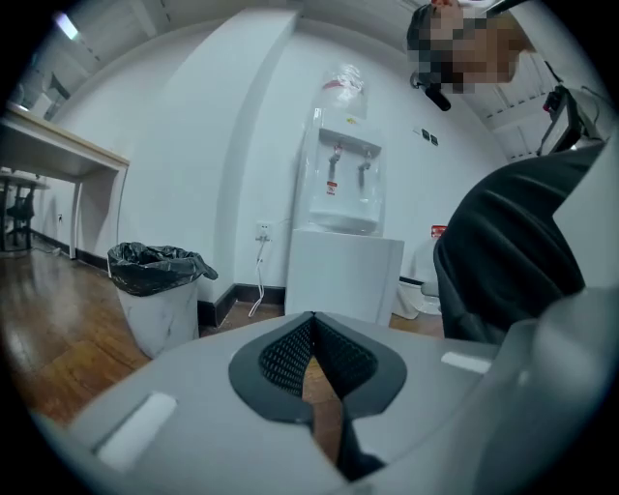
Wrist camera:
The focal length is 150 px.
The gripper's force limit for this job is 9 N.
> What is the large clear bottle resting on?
The clear bottle is on top of the white water dispenser.
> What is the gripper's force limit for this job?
9 N
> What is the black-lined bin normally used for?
Holding rubbish
> In the actual world, pixel (321, 283) is how far from the point near (345, 275)? Use centimeters. No need to be exact. Number only.
8
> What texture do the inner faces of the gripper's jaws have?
The inner faces of the jaws have a mesh-like texture of small holes or bumps.
> What depth would a depth sensor at the camera report for pixel (319, 276)? Use centimeters. No need to be exact. Number only.
45
